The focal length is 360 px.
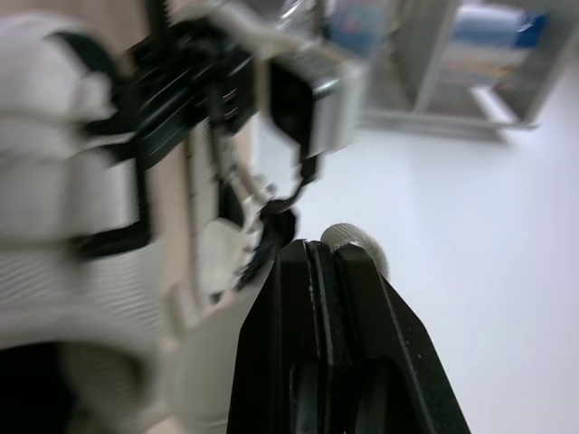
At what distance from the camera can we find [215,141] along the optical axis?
0.644 ft

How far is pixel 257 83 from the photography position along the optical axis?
0.181m

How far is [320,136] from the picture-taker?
162 millimetres

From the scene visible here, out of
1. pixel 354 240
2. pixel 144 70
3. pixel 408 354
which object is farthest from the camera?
pixel 144 70

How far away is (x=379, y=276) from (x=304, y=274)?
0.62 inches

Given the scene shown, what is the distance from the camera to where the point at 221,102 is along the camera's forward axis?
169mm

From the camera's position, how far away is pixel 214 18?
6.50 inches

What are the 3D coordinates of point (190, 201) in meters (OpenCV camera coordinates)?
(-0.099, -0.018, 0.354)

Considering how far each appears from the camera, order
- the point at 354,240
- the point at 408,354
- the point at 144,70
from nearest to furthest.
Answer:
the point at 408,354 → the point at 354,240 → the point at 144,70

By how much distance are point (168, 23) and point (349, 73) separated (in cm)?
8.1

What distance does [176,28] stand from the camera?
0.157 meters

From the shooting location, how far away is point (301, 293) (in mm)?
67

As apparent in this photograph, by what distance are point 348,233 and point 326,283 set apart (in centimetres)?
2.9

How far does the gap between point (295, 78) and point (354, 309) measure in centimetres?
12.0

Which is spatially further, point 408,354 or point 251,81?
point 251,81

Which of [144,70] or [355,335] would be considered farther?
[144,70]

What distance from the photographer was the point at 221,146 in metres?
0.198

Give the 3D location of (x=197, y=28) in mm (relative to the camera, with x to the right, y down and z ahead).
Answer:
(-43, -88, 163)

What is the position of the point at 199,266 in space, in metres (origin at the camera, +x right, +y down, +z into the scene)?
(-0.101, 0.053, 0.397)

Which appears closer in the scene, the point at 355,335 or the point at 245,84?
the point at 355,335

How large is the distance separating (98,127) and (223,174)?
106 millimetres

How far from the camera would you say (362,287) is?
0.069 metres

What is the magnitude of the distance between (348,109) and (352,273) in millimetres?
104
